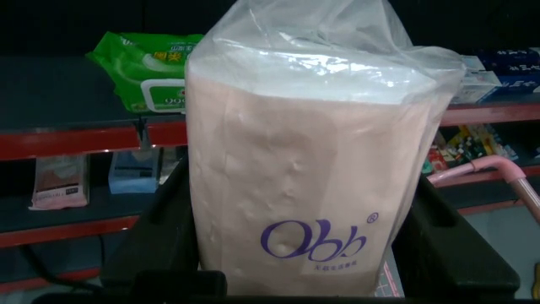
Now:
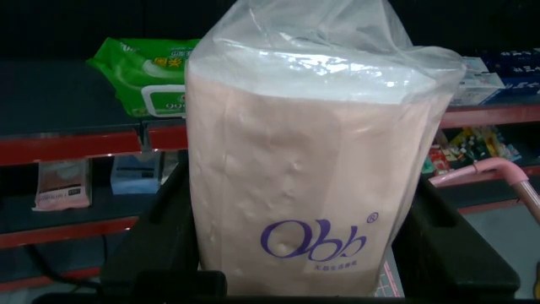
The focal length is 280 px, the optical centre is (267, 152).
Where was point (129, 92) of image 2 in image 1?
[128, 86]
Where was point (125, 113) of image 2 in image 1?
[124, 108]
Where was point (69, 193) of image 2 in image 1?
[66, 192]
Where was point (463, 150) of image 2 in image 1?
[461, 151]
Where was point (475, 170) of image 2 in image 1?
[473, 167]
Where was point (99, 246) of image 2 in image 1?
[96, 247]
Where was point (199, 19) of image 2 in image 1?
[198, 17]
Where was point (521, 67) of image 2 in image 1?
[517, 66]
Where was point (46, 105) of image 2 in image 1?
[45, 100]
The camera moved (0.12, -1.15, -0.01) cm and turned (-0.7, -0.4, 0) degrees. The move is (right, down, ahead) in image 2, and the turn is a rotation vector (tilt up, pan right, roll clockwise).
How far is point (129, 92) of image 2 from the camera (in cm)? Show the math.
Match in image 1: (128, 86)
Lens distortion: small
With the camera's turn undone = (128, 86) rotated by (0.7, 0.4, 0) degrees = (130, 83)
Parallax in y = 83 - 92 = -9 px, too small to triangulate
Estimated depth ≈ 34.9 cm
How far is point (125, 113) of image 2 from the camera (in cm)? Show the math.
Match in image 1: (124, 108)
Lens distortion: small
With the camera's turn undone = (124, 108) rotated by (0.7, 0.4, 0) degrees = (126, 105)
Parallax in y = 105 - 113 = -8 px, too small to triangulate
Estimated depth ≈ 41.3 cm
